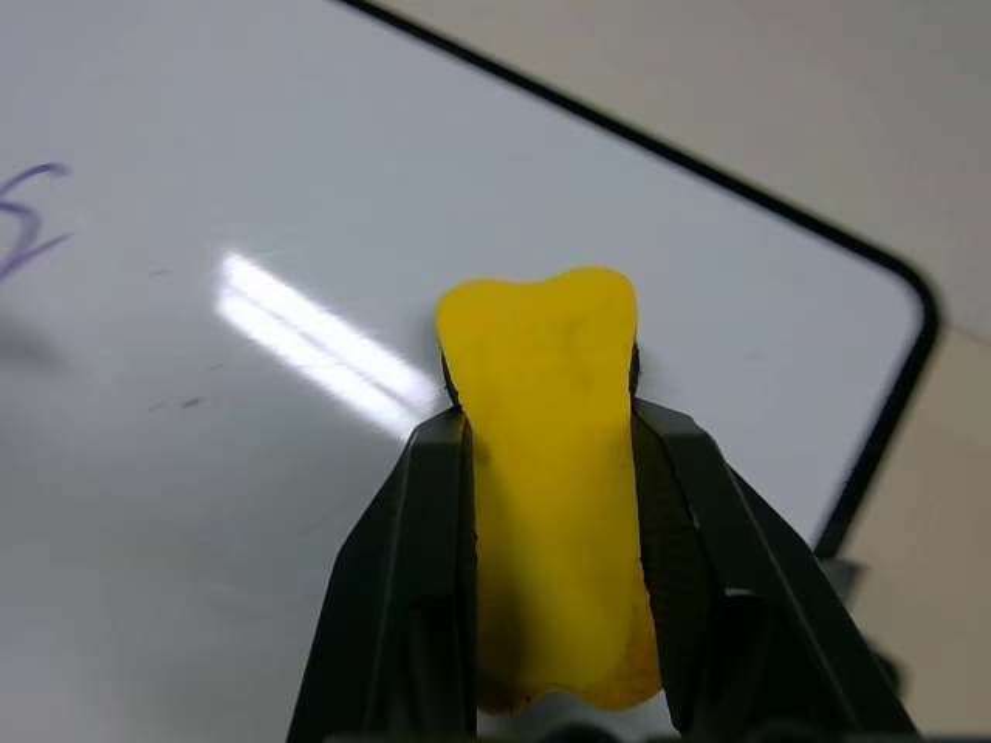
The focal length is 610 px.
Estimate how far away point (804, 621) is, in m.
0.060
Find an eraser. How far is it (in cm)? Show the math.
Location: (552, 465)
Edge pixels: (535, 282), (560, 690)
Span in pixels = √((560 − 535)² + (690 − 282)²) = 409 px
Actual span ≈ 6.5 cm
Distance from the camera = focal length × actual span / span in pixels = 610 × 6.5 / 409 = 9.7 cm
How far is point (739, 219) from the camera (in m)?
0.136
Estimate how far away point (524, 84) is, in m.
0.147
